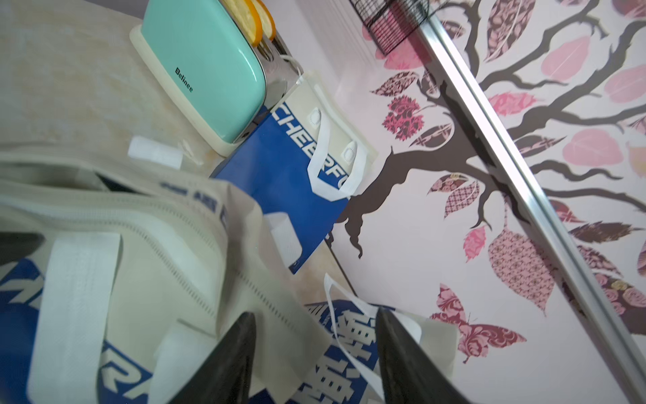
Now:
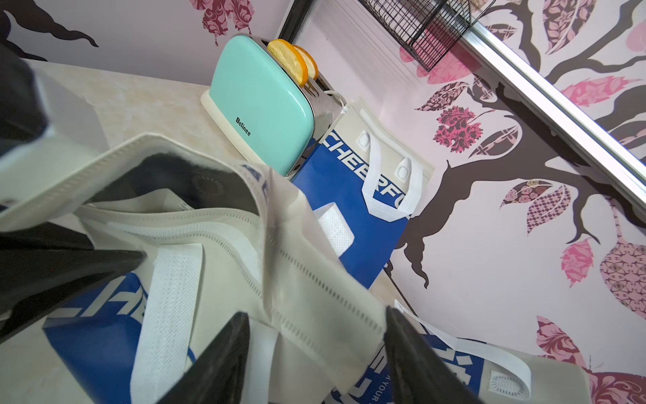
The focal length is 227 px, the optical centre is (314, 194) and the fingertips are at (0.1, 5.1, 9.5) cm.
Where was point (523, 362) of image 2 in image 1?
[417, 324]
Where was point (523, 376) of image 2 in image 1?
[415, 335]
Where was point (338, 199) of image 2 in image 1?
[283, 176]
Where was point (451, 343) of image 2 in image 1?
[366, 310]
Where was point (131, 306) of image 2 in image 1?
[29, 294]
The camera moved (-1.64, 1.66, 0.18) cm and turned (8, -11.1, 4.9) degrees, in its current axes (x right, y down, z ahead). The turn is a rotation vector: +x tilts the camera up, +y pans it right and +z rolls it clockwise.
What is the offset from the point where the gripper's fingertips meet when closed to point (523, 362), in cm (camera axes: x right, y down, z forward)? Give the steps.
Same point in image 1: (417, 324)
Lens distortion: small, but non-square pixels can throw off triangulation
Estimated depth ≈ 22.6 cm
Right of the camera ≈ 20.8 cm
Down from the camera ≈ 15.7 cm
From the fingertips = (right, down, depth) - fingertips = (20.8, 15.7, 22.6) - (0.1, 5.1, 9.5) = (20.7, 10.6, 13.1) cm
Between the fingers? no
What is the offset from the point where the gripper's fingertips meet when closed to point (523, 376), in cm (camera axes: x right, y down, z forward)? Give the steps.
Same point in image 1: (415, 335)
Lens distortion: small, but non-square pixels can throw off triangulation
Estimated depth ≈ 21.8 cm
Right of the camera ≈ 20.1 cm
Down from the camera ≈ 16.3 cm
From the fingertips = (right, down, depth) - fingertips = (20.1, 16.3, 21.8) - (0.1, 5.1, 9.5) = (20.0, 11.2, 12.3) cm
Between the fingers? no
